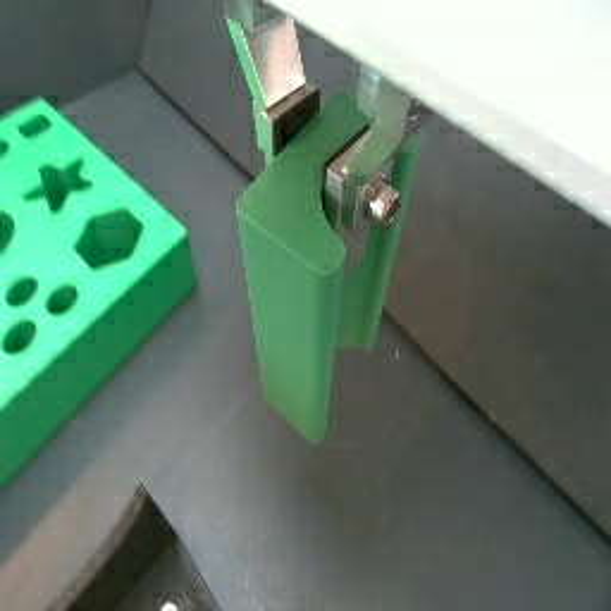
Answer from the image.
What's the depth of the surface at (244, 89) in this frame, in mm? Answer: 406 mm
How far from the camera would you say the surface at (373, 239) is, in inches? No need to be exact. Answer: 6 in
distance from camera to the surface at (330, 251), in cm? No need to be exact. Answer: 10 cm
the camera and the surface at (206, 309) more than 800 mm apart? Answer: No
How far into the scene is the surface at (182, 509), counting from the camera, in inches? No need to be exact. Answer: 10 in
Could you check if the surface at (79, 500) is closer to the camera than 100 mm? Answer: No
